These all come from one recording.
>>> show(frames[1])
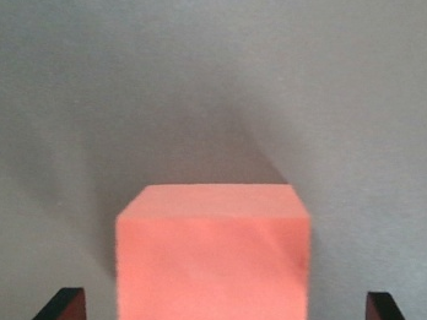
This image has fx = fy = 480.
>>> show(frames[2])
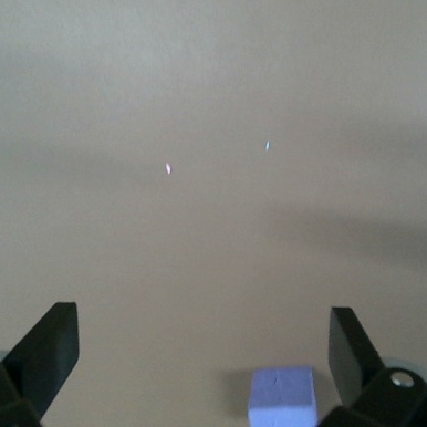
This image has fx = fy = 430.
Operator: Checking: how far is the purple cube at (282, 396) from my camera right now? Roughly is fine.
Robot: Somewhere near 0.40 m.
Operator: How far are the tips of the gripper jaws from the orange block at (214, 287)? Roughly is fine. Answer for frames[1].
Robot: I'd put it at 0.02 m.
